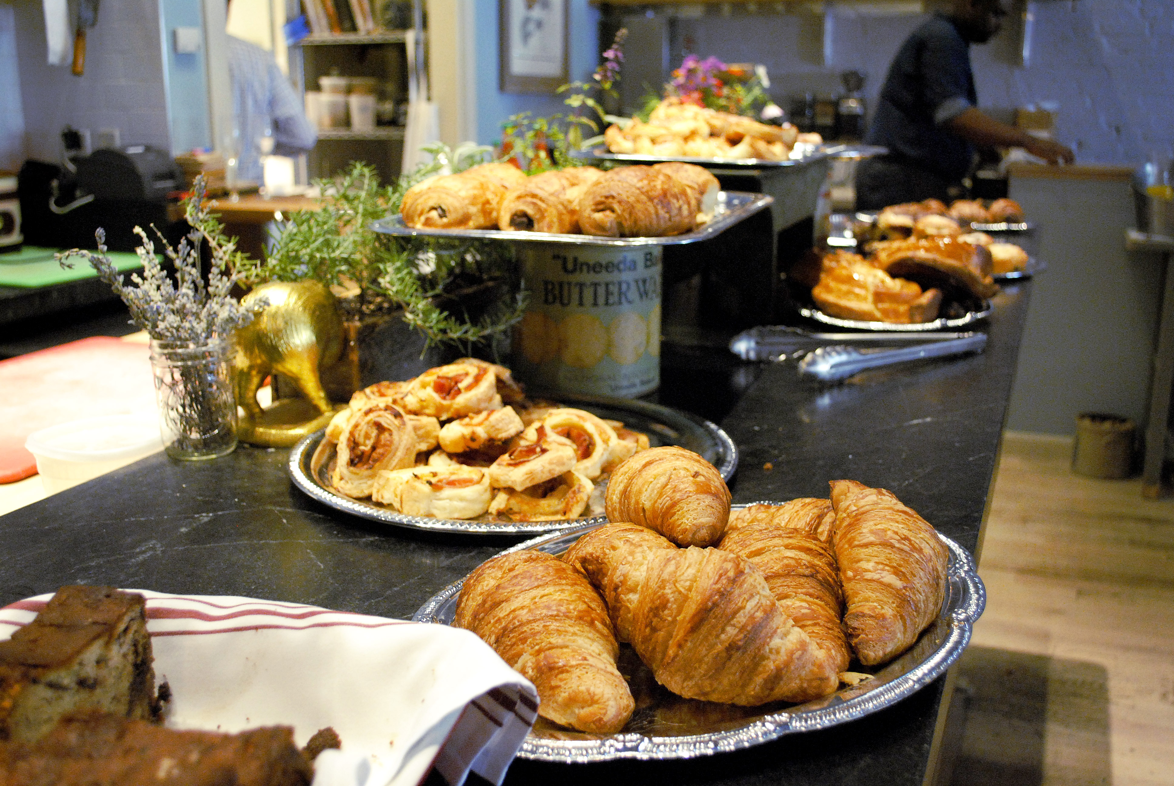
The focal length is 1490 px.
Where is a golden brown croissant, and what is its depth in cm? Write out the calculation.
Location: (700, 619)
Endpoints: (578, 542), (813, 697)
Size in the image = √((813 − 578)² + (697 − 542)²) = 282 px
Real size ≈ 16.1 cm
Depth = focal length × real size ÷ size in the image = 1490 × 16.1 ÷ 282 = 85.1 cm
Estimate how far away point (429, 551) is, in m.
1.149
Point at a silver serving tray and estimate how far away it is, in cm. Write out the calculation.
Location: (746, 724)
Endpoints: (417, 620), (957, 658)
Size in the image = √((957 − 417)² + (658 − 620)²) = 541 px
Real size ≈ 31.4 cm
Depth = focal length × real size ÷ size in the image = 1490 × 31.4 ÷ 541 = 86.5 cm
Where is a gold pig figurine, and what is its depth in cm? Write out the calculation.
Location: (286, 353)
Endpoints: (273, 445), (298, 281)
Size in the image = √((298 − 273)² + (445 − 281)²) = 166 px
Real size ≈ 15.3 cm
Depth = focal length × real size ÷ size in the image = 1490 × 15.3 ÷ 166 = 137.3 cm
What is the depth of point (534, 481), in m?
1.185
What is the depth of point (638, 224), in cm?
143.9
